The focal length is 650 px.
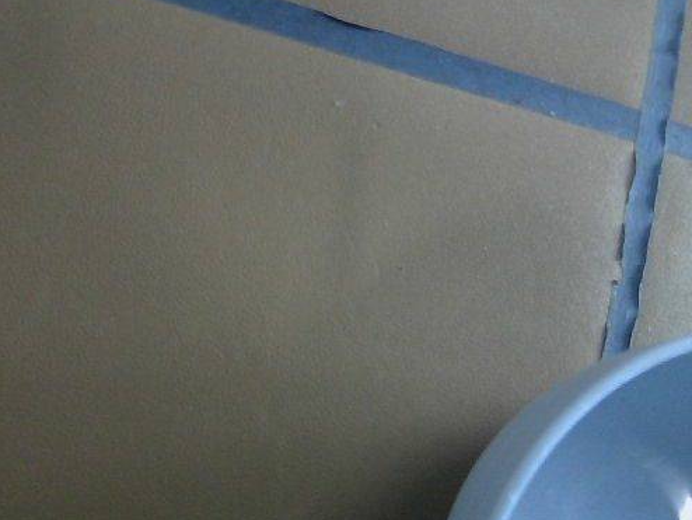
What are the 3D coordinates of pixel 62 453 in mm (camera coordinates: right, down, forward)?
(-68, 47, 156)

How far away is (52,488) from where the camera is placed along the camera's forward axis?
15.5cm

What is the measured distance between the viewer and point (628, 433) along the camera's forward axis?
17.7 cm

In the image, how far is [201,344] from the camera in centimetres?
16.5

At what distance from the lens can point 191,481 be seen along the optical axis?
16.2 centimetres

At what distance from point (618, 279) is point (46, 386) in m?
0.159

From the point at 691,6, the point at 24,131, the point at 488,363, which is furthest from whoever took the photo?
the point at 691,6

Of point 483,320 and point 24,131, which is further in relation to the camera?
point 483,320

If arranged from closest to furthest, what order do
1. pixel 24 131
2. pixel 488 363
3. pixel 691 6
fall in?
pixel 24 131
pixel 488 363
pixel 691 6

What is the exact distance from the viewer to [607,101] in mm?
194

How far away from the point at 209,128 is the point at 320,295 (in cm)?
5.1

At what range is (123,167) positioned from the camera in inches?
6.43

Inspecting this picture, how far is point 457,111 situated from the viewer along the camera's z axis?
0.590ft

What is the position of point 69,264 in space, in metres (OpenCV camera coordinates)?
(-0.067, 0.001, 0.159)

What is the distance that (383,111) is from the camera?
175mm

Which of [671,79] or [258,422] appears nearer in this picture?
[258,422]

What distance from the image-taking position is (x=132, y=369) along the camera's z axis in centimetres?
16.1

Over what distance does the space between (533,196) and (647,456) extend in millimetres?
80

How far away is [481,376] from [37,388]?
115mm

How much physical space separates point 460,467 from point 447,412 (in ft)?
0.051

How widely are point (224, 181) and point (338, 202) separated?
0.029 metres

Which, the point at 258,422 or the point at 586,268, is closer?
the point at 258,422

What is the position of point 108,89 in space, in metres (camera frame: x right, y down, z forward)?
(-0.059, -0.042, 0.164)
